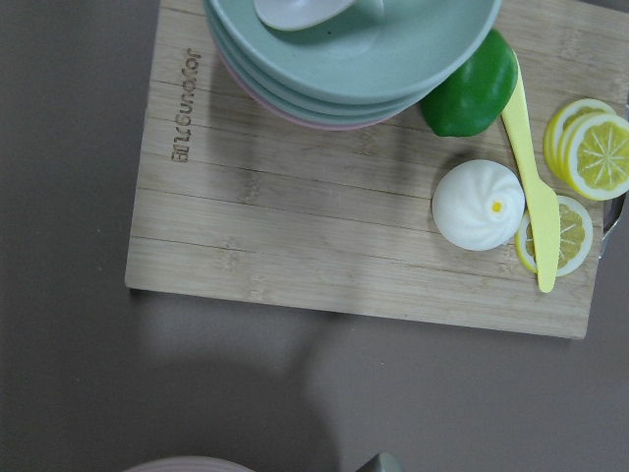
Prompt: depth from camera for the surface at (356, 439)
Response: Approx. 13.3 inches.

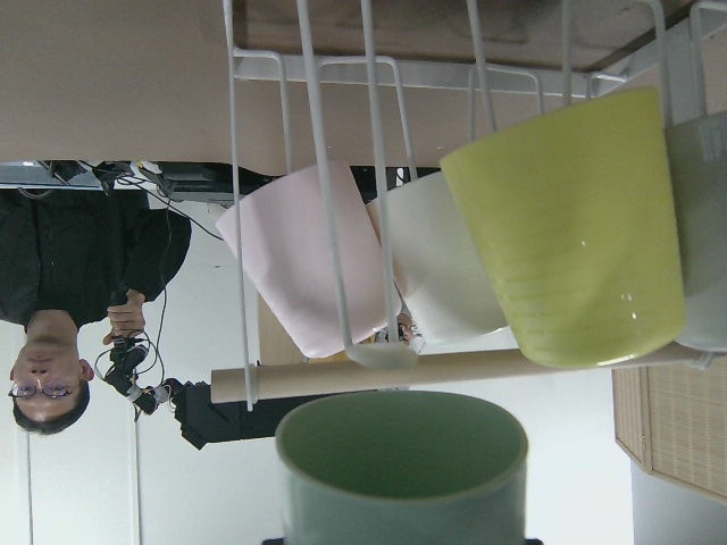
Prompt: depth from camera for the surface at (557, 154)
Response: Approx. 6.4 inches.

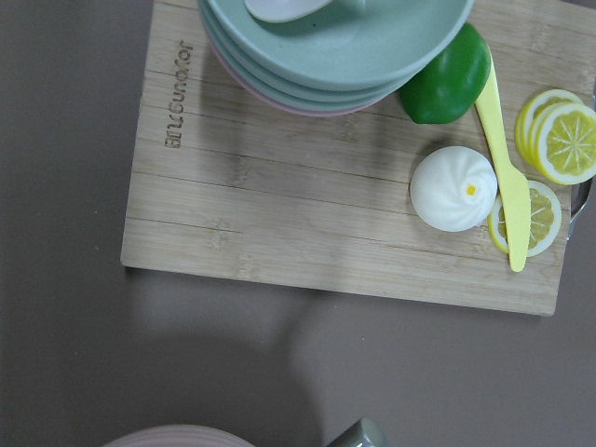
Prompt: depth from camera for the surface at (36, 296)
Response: Approx. 11.9 inches.

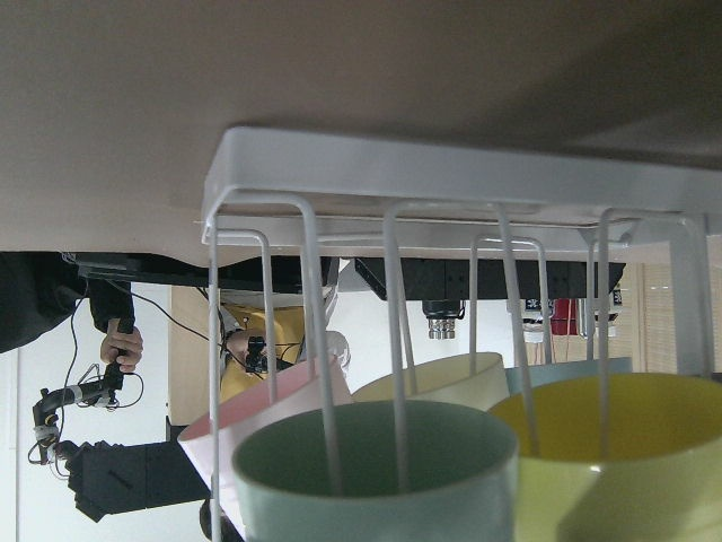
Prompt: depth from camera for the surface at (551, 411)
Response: Approx. 7.6 inches.

